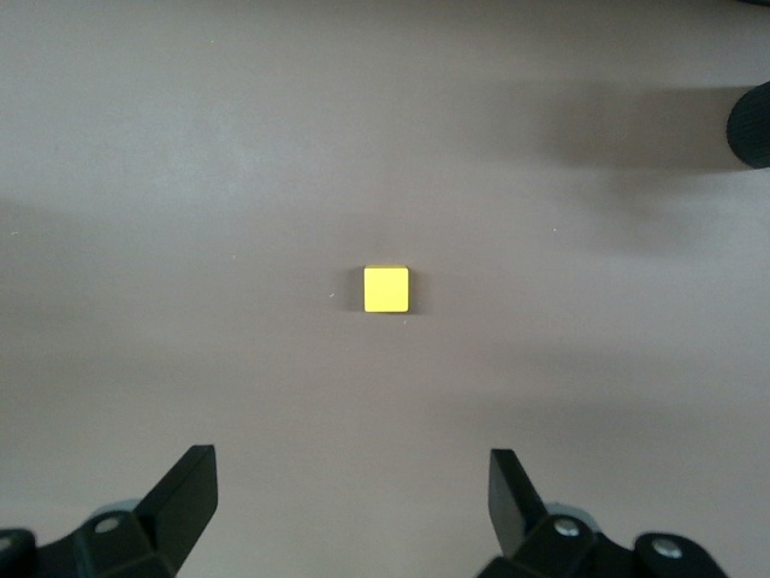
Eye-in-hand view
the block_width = 5 centimetres.
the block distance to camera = 53 centimetres.
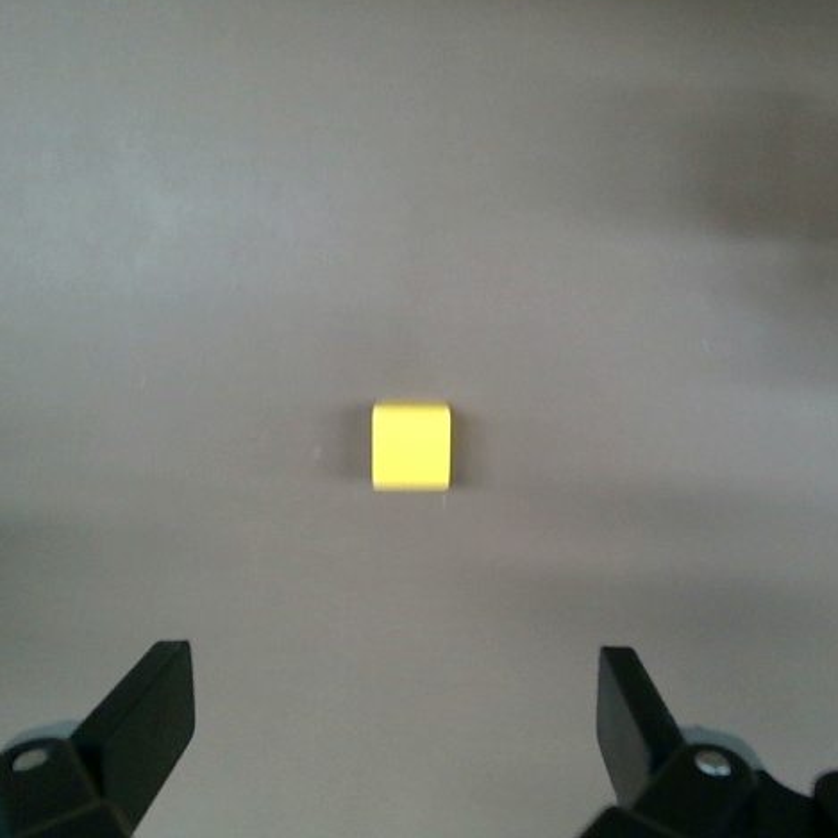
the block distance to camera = 44 centimetres.
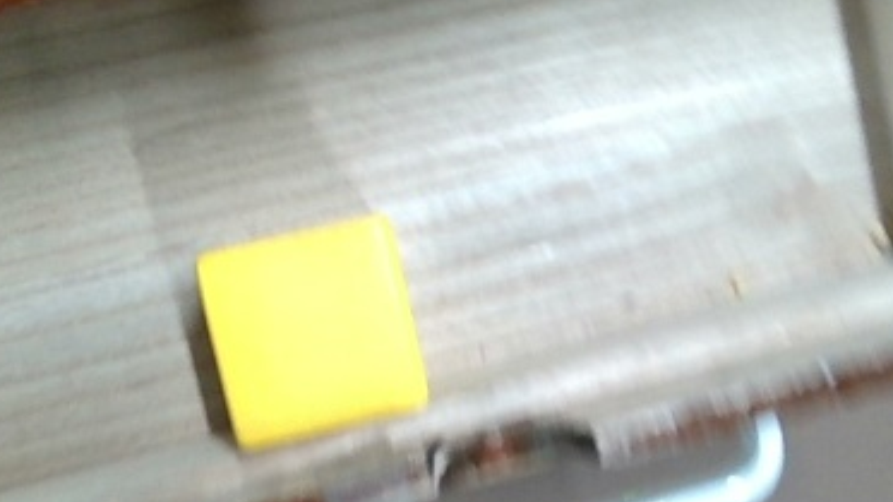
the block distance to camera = 23 centimetres.
